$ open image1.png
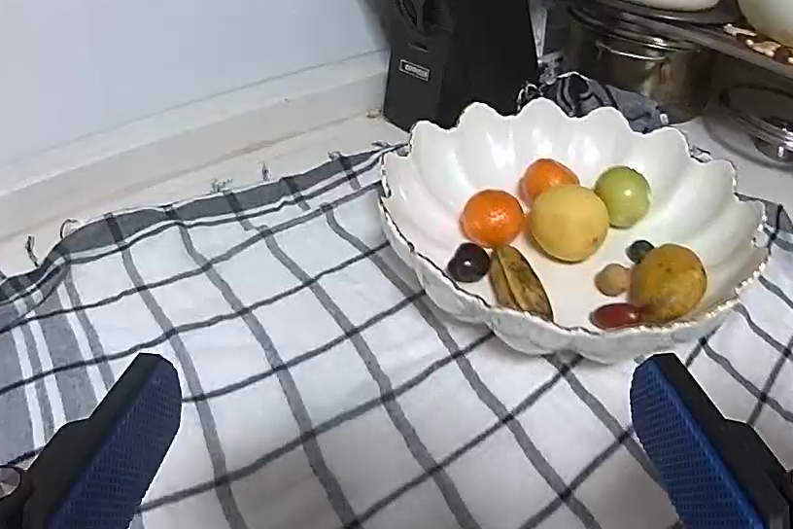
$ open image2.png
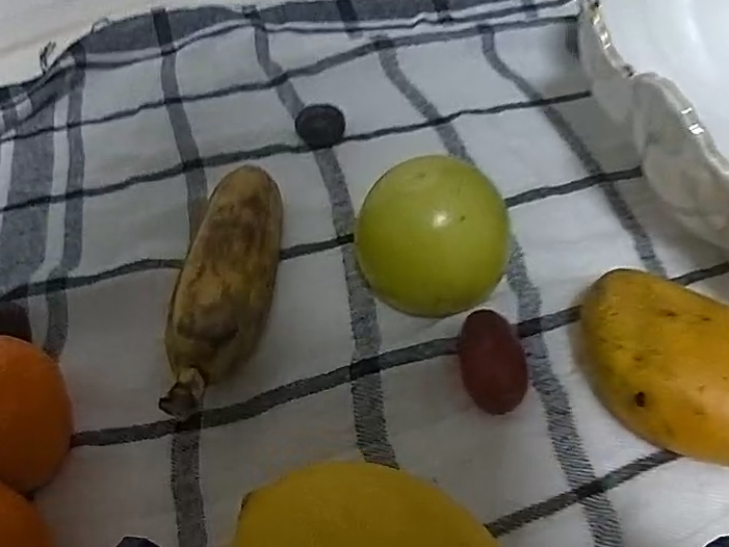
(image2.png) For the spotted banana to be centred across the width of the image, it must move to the right.
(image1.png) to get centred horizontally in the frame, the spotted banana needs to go left.
